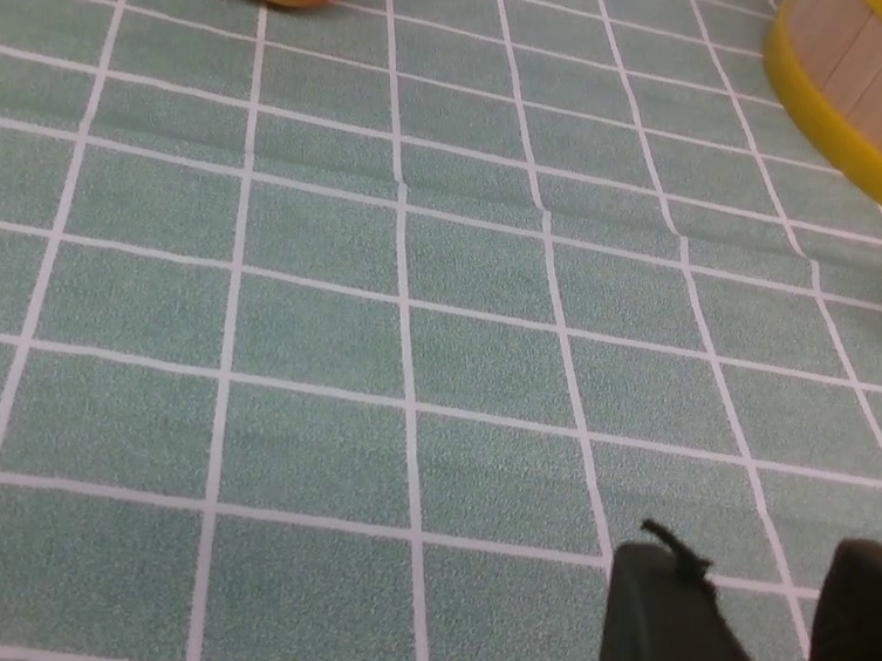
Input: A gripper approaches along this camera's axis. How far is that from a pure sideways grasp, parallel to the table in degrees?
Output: 41
